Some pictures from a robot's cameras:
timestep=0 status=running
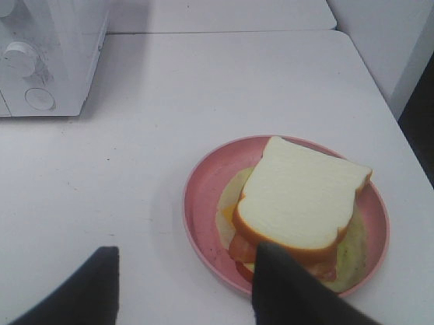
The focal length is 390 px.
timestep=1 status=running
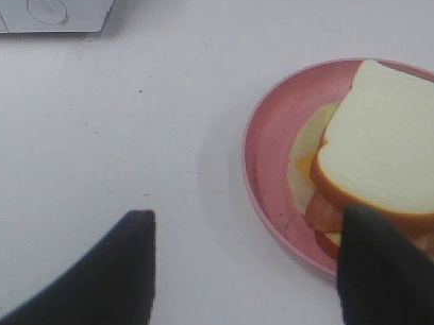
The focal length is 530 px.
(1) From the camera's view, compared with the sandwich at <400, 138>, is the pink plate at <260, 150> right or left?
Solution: left
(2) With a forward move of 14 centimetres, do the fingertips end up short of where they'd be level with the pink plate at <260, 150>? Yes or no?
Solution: yes
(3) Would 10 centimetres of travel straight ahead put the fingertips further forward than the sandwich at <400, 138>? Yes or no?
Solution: no
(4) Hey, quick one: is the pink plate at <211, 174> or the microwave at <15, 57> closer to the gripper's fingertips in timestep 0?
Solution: the pink plate
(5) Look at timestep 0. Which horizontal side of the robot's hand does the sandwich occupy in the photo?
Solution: right
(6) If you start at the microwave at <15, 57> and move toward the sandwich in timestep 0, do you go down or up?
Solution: down
